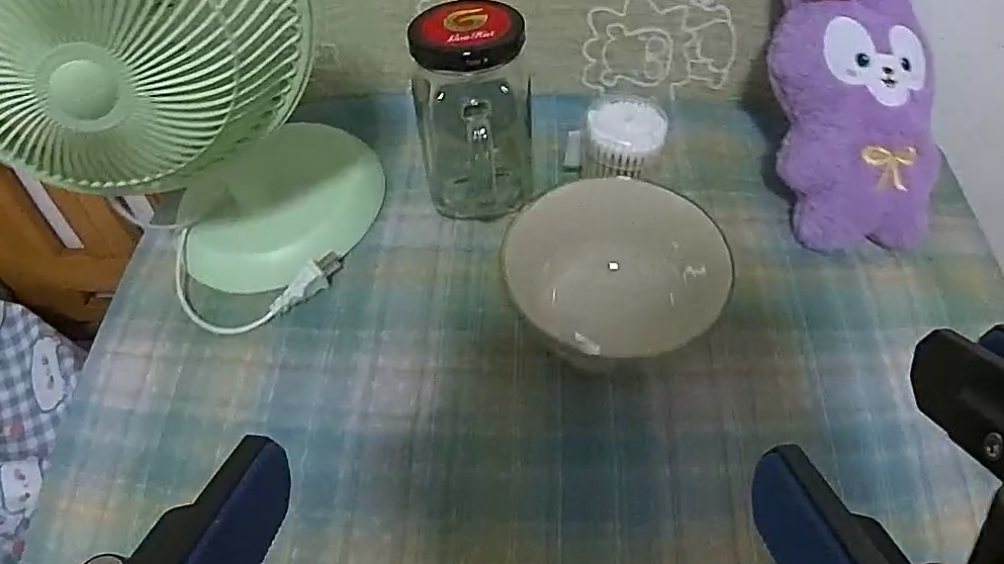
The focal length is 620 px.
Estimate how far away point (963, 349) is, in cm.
10.0
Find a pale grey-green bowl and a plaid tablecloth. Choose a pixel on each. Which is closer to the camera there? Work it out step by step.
Pale grey-green bowl: pixel (618, 279), depth ≈ 36.8 cm
Plaid tablecloth: pixel (471, 476), depth ≈ 32.5 cm
Depths: 32.5 < 36.8
Closer: plaid tablecloth
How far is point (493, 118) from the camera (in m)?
0.363
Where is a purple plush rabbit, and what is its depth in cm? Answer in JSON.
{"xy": [860, 102], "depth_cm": 36.5}
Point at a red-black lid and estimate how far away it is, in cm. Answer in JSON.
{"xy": [467, 32], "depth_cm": 34.8}
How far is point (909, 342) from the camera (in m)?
0.364
